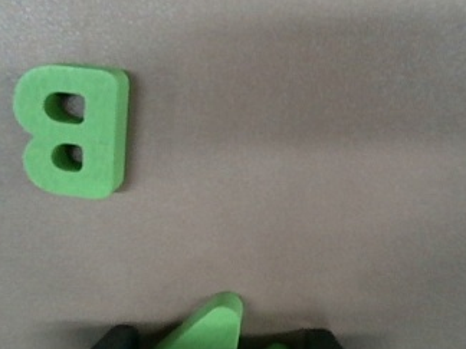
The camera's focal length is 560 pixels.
With the gripper opened to 1cm, will the green letter @ x=58, y=132 fit between the fingers? True or false? False
